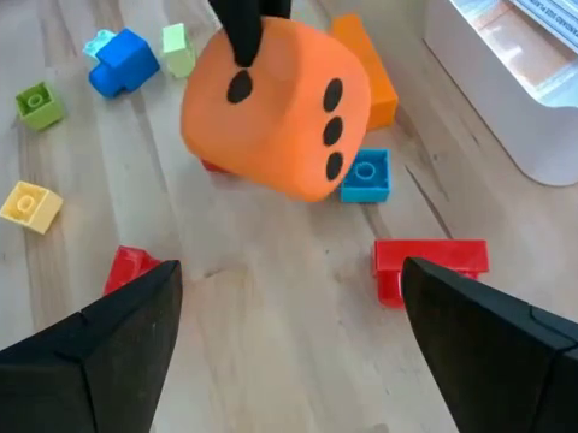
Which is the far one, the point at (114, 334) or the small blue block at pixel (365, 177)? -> small blue block at pixel (365, 177)
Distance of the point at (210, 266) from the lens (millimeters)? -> 278
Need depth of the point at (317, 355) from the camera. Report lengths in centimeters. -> 24.8
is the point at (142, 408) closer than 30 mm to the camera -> No.
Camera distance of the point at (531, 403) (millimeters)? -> 66
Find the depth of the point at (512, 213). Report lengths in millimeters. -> 271
